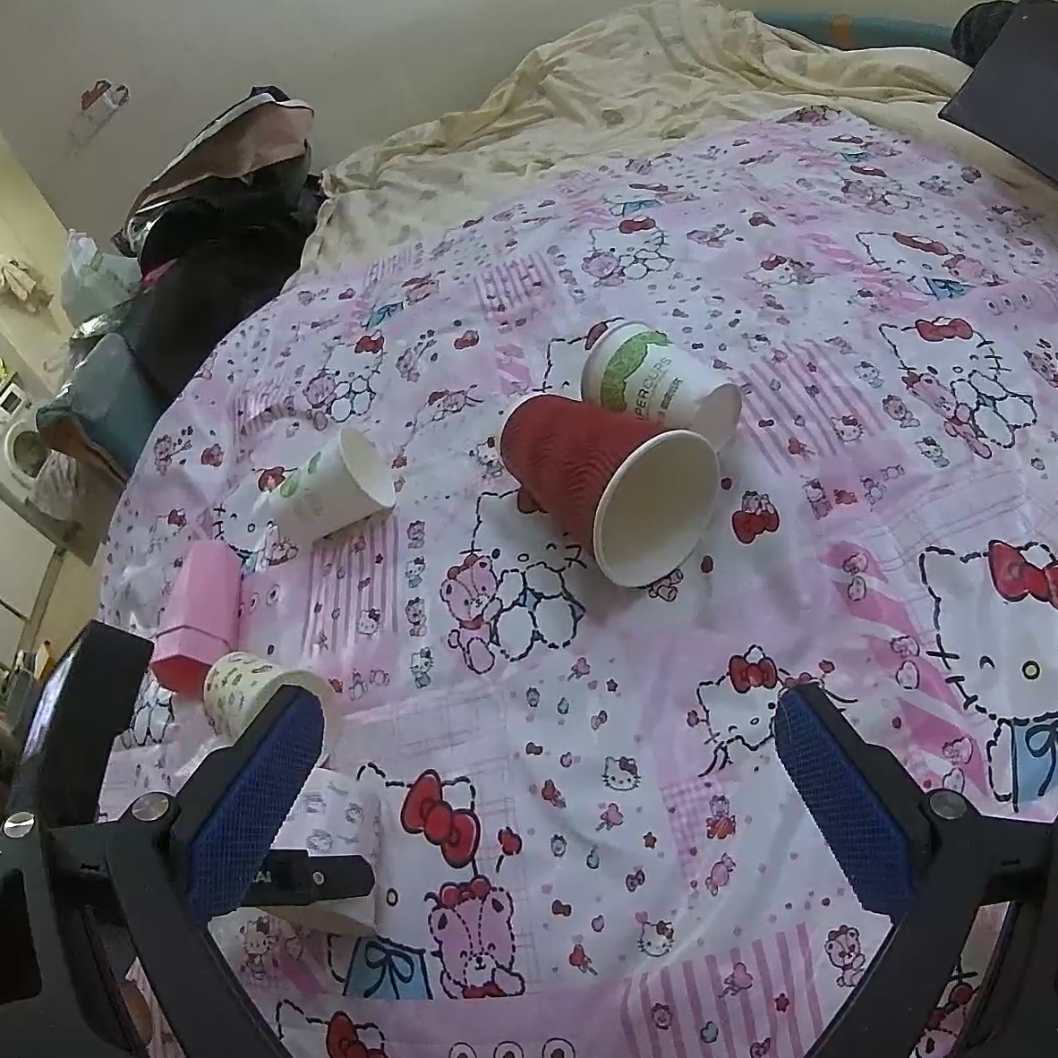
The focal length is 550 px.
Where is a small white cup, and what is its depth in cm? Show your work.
Position in the image: (637, 371)
Edges: (589, 352), (741, 410)
Apparent size = sqrt((741 - 589)^2 + (410 - 352)^2) = 163 px
Actual size ≈ 9.9 cm
Depth = focal length * actual size / apparent size = 550 * 9.9 / 163 = 33.4 cm
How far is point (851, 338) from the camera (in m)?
0.33
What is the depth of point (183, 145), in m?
1.03
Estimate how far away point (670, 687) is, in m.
0.26
